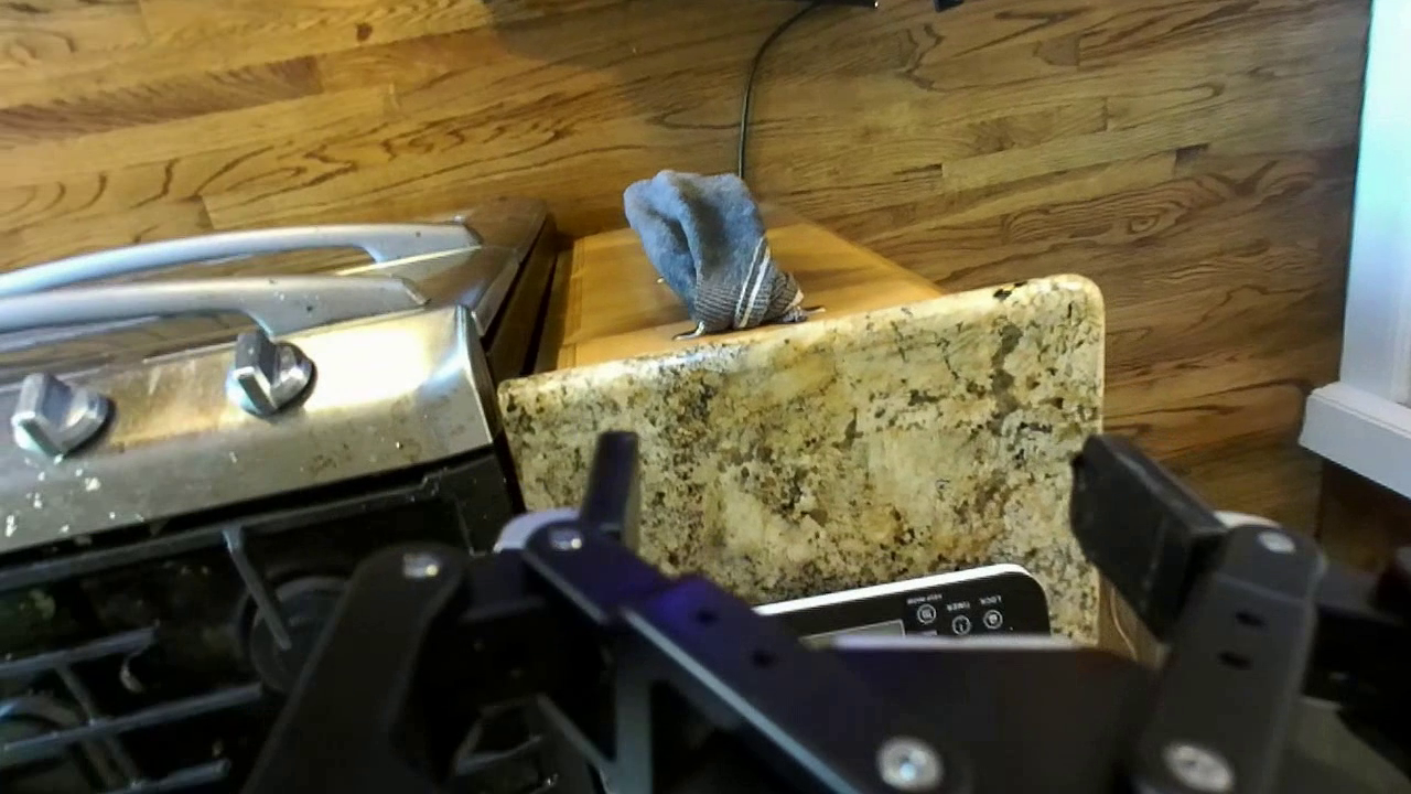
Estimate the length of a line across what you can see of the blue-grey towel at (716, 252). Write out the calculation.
True size ≈ 10.5 cm
Edge pixels: (661, 280), (765, 228)
Size in pixels = √((765 - 661)² + (280 - 228)²) = 116 px
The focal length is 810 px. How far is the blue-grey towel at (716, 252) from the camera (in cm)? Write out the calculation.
Depth = focal length · true size / size in pixels = 810 · 10.5 / 116 = 73.3 cm
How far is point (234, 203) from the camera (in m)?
1.383
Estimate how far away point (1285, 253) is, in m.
1.664
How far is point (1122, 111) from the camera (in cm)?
150.3
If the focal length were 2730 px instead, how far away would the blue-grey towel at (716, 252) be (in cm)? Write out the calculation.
Depth = focal length · true size / size in pixels = 2730 · 10.5 / 116 = 247.1 cm
